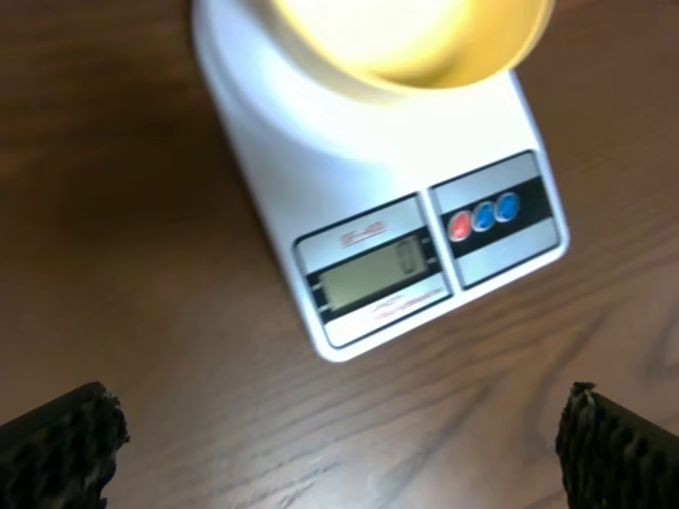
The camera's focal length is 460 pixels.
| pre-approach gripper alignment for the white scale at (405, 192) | Right: 30 millimetres, up: 1 millimetre |
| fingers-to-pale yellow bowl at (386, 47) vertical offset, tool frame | Up: 65 millimetres |
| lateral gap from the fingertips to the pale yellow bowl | Right: 20 millimetres |
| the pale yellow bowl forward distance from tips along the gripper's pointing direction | 158 millimetres |
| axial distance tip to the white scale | 142 millimetres |
